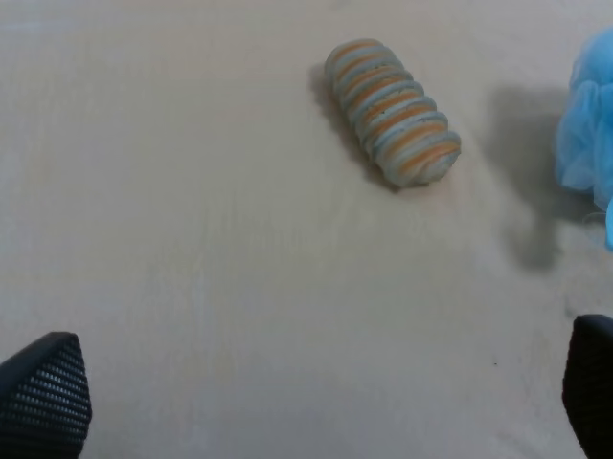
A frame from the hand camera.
- How far off is the spot at (339, 219) from the spot at (488, 444)? Answer in mm. Leave out the unit.
= 178
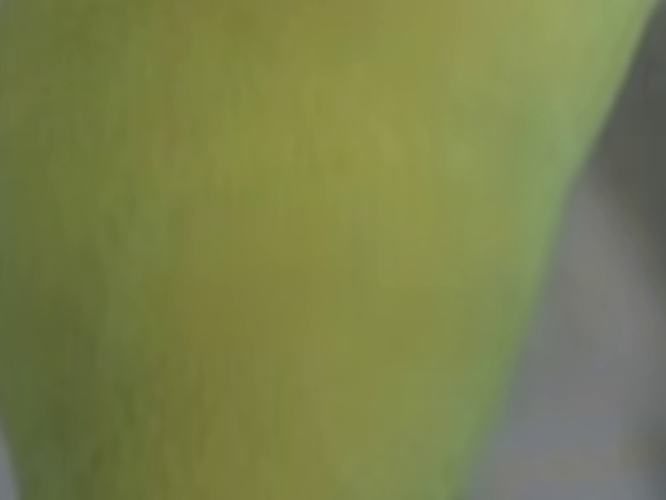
- How far off is the spot at (487, 489) from the spot at (580, 376)? Answer in mm. Leave out the unit.
= 285
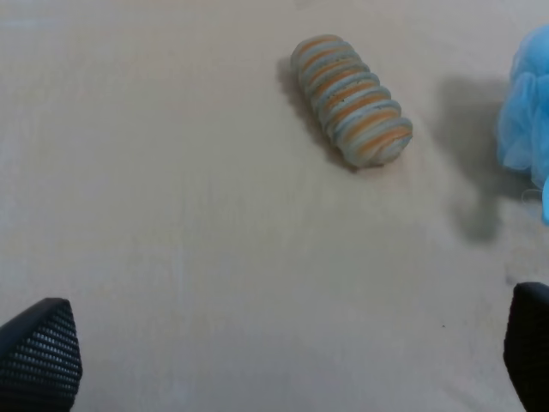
- How far off is the spot at (239, 303) from the spot at (13, 362)? Answer in mm. Leave out the unit.
= 289
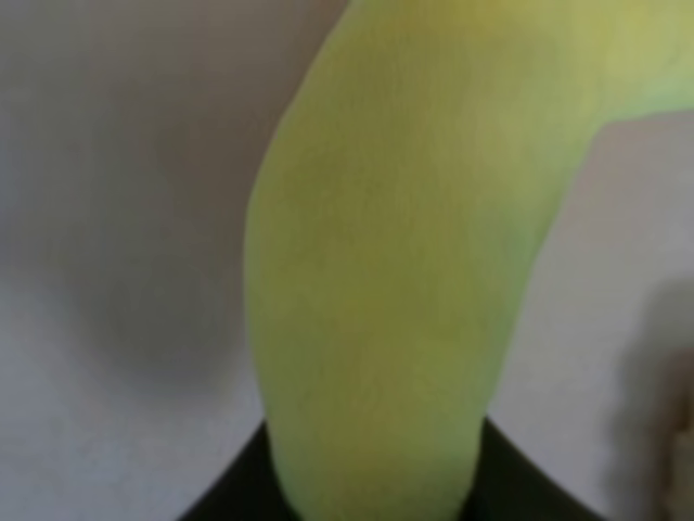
- How far off is the spot at (221, 376) from the spot at (677, 350)? Answer in mm. Leave out the unit.
= 122
